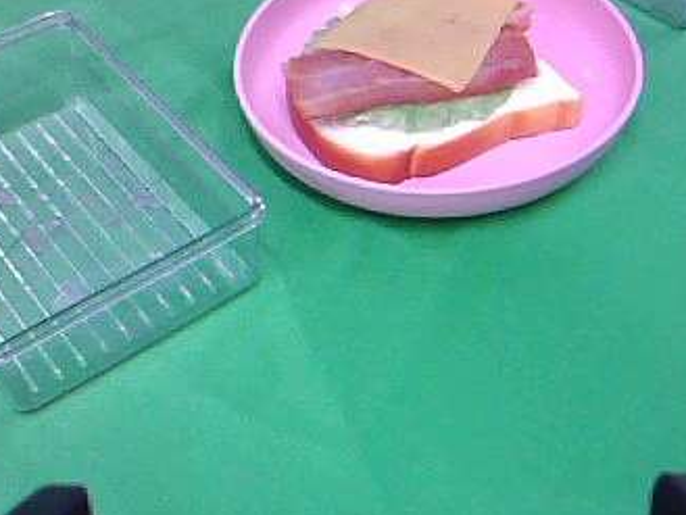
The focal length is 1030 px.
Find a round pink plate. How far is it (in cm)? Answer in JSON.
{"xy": [582, 34], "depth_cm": 56.7}
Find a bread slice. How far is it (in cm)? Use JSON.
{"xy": [541, 103], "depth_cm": 52.1}
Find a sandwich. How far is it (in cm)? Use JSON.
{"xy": [428, 76], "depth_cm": 51.8}
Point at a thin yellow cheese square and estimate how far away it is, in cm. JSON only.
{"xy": [438, 34], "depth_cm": 54.1}
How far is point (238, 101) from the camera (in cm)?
56.2
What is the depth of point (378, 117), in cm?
51.0
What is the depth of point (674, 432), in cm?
41.8
